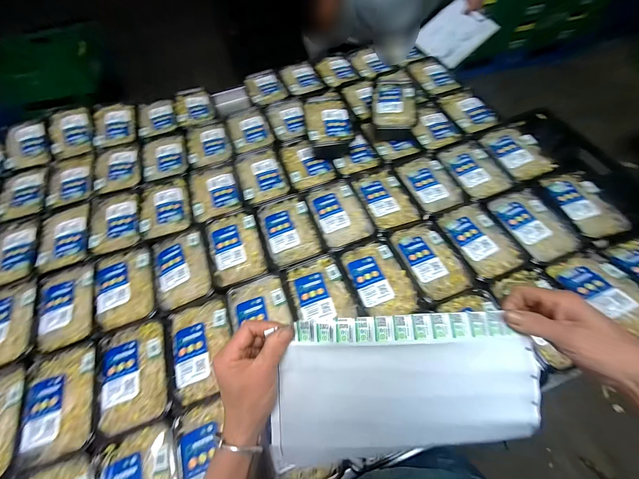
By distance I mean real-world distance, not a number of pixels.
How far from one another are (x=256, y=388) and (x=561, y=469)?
59.13 inches

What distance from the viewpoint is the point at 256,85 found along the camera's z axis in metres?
0.873

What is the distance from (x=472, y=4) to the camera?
1045 millimetres

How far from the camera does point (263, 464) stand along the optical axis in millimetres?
410

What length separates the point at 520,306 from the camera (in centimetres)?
29.6

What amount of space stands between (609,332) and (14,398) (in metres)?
0.847

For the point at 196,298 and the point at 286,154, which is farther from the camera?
the point at 286,154

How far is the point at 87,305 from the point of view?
1.811ft

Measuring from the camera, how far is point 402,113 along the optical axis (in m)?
0.697

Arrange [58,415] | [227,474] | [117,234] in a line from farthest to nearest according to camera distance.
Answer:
[117,234]
[58,415]
[227,474]

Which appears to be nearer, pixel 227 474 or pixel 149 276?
pixel 227 474

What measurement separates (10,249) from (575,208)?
49.62 inches

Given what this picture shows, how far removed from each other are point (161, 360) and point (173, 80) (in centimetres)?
188.9

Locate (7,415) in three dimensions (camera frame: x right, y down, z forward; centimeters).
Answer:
(-53.0, 29.9, 46.4)

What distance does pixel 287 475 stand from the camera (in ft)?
1.347

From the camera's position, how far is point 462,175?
662 mm

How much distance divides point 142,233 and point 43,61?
178.2cm

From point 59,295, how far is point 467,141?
3.276 ft

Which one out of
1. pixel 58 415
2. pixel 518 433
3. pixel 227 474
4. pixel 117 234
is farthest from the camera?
pixel 117 234

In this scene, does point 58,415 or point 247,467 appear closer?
point 247,467

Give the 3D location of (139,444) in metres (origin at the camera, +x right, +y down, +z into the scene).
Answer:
(-0.290, 0.330, 0.440)

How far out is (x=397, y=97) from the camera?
2.371 feet

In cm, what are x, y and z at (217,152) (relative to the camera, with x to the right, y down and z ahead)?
(-28.1, -24.0, 75.1)
